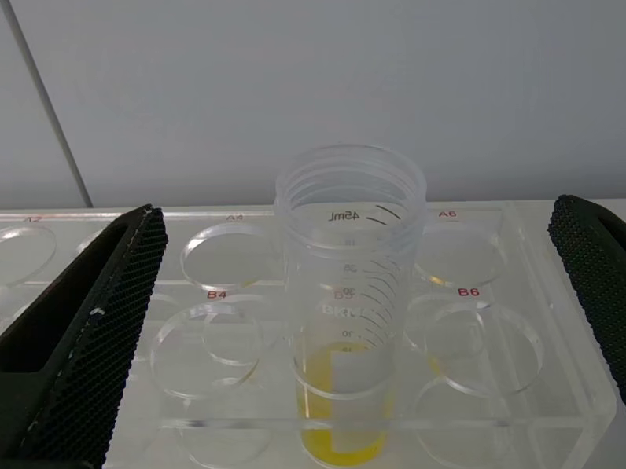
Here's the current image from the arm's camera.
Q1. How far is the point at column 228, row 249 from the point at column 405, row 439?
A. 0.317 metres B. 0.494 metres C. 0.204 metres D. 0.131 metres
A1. D

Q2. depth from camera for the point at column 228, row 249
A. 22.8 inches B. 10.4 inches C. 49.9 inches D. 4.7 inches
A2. B

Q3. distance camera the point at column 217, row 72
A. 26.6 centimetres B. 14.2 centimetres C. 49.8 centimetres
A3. A

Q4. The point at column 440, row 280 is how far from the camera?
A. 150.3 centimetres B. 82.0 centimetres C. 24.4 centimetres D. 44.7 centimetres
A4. C

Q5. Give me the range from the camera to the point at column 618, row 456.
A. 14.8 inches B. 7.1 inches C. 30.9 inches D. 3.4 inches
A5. B

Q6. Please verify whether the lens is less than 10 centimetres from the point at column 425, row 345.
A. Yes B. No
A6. B

